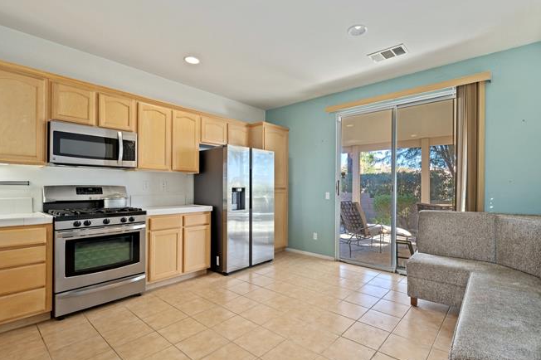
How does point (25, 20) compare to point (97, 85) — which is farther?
point (97, 85)

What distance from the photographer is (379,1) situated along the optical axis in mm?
2195

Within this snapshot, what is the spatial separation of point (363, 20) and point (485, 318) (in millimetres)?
2467

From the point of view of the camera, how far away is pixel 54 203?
2.93 m

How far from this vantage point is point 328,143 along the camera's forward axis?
4.44m

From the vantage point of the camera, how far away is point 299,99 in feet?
15.6

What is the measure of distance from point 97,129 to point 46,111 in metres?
0.41

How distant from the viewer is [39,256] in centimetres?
246

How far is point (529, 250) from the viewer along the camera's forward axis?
2126mm

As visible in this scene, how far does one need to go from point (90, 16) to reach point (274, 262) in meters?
3.63

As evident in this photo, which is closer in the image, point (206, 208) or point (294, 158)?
point (206, 208)

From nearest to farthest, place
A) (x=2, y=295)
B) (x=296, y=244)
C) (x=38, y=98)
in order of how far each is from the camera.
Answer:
1. (x=2, y=295)
2. (x=38, y=98)
3. (x=296, y=244)

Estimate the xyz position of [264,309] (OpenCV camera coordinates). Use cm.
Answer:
(-5, 128, 260)

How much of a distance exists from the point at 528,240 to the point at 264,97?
3902 millimetres

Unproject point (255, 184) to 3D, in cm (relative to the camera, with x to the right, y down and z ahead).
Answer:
(-20, 8, 408)

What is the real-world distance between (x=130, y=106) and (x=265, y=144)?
6.44 ft

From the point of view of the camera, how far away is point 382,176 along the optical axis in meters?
3.85

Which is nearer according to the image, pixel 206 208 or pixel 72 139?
pixel 72 139

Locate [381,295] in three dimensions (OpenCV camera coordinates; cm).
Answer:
(124, 129, 286)

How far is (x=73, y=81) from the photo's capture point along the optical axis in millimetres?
2903

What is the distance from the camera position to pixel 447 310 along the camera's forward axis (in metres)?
2.47

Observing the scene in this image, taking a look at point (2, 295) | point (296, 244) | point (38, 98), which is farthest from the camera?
point (296, 244)

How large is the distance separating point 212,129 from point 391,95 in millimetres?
2558
